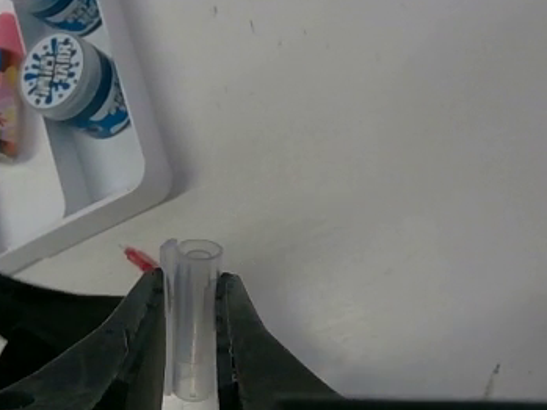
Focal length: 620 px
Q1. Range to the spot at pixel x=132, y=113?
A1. 17.4in

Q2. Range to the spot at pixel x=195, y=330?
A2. 6.0in

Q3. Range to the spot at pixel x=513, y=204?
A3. 15.1in

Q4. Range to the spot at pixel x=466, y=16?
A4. 16.2in

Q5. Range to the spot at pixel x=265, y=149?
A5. 17.5in

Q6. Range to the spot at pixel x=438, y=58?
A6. 16.3in

